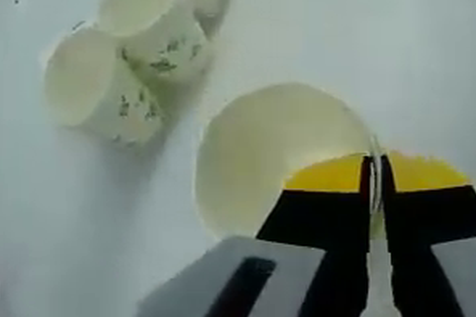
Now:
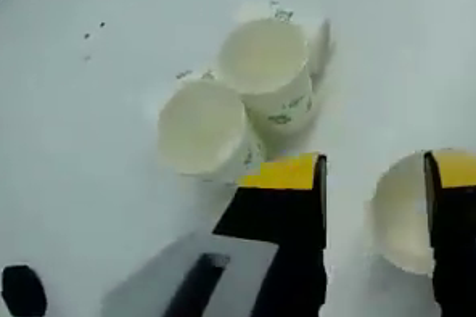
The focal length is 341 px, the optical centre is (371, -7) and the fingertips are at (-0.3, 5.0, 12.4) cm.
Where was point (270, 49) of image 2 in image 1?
out of view
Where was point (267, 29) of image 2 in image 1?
out of view
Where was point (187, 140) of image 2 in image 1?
[69, 91]
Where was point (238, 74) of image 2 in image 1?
[115, 17]
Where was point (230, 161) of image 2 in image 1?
[101, 111]
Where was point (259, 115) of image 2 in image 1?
[140, 61]
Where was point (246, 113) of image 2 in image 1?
[122, 59]
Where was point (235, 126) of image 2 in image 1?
[104, 72]
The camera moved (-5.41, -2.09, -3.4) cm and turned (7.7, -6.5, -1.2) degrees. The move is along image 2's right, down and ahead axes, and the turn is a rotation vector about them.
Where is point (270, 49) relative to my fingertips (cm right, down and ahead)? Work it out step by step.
In image 1: out of view, so can't triangulate
Depth ≈ 25.2 cm
Right of the camera ≈ -7.7 cm
Down from the camera ≈ 4.3 cm
From the fingertips = (right, down, depth) - fingertips = (-7.7, 4.3, 25.2) - (-0.3, 5.0, 12.4) = (-7.4, -0.7, 12.8) cm
Between the fingers? no
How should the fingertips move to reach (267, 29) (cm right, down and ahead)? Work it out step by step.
In image 1: out of view, so can't triangulate
Depth ≈ 26.2 cm
Right of the camera ≈ -8.2 cm
Down from the camera ≈ 2.9 cm
From the fingertips = (right, down, depth) - fingertips = (-8.2, 2.9, 26.2) - (-0.3, 5.0, 12.4) = (-7.9, -2.1, 13.8) cm
Between the fingers? no
